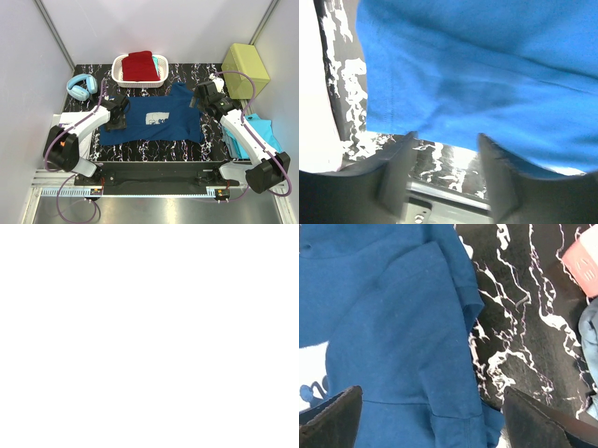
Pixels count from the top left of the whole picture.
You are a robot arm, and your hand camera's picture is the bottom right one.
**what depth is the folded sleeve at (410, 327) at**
roughly 31.9 cm

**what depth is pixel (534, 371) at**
roughly 33.0 cm

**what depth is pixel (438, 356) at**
roughly 31.9 cm

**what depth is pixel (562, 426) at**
roughly 8.8 cm

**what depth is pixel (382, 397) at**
roughly 32.8 cm

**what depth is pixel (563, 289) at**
roughly 32.9 cm

